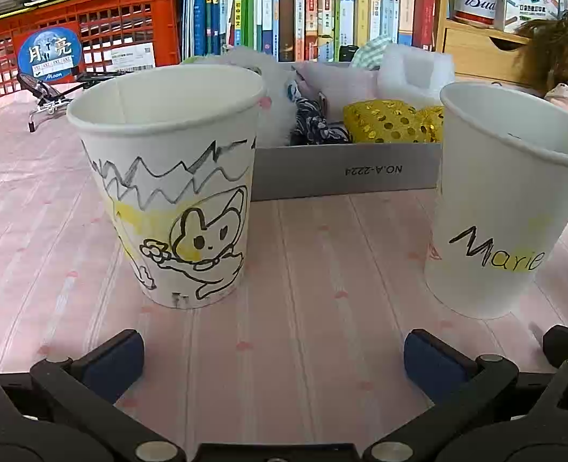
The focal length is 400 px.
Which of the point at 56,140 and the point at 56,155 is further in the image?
the point at 56,140

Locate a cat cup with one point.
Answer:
(172, 190)

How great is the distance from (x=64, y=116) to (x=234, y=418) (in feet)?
1.274

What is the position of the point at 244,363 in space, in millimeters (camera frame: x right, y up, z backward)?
(-15, -51, -149)

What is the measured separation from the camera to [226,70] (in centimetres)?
15.8

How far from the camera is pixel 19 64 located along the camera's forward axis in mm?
446

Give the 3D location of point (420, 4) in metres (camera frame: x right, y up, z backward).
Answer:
(0.203, 0.337, -0.505)

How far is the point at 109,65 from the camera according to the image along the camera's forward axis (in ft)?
1.545

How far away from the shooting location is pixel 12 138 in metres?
0.343

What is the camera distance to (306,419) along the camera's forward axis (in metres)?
0.130

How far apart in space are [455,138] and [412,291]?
0.251 feet

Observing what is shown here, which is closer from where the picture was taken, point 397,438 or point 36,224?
point 397,438

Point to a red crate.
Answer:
(75, 45)

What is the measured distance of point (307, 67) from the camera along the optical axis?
0.333 metres

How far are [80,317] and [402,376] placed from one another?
0.462ft

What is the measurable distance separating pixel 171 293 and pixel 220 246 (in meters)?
0.032

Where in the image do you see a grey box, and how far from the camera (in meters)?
[344,171], 0.232 meters

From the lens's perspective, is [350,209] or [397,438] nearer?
[397,438]

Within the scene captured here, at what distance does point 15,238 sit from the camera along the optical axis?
0.207m

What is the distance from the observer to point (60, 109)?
0.396 metres
